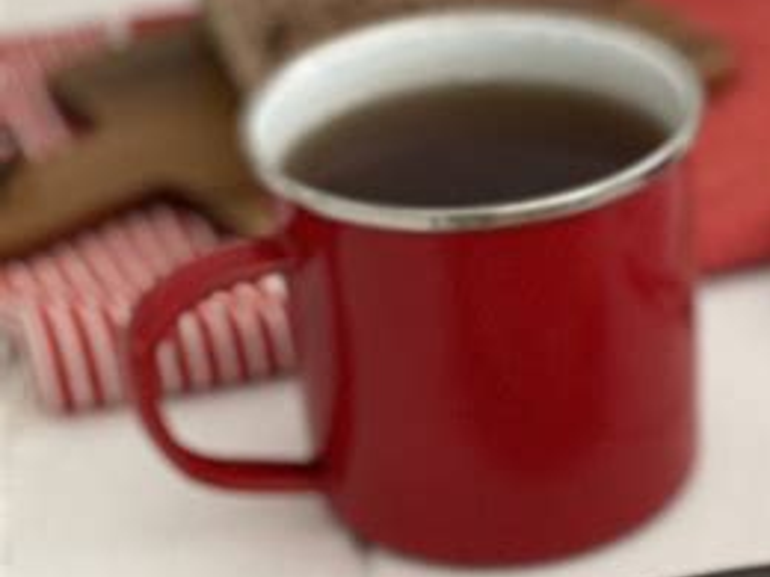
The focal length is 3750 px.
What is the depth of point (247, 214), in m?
0.754
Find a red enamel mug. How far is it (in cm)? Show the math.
Location: (472, 306)
Edge pixels: (436, 554), (507, 10)
Size in pixels = √((507 − 436)² + (554 − 10)²) = 549 px
Actual size ≈ 9.8 cm
Depth = focal length × actual size / size in pixels = 3750 × 9.8 / 549 = 66.9 cm
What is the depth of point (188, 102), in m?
0.786
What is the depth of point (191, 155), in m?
0.766
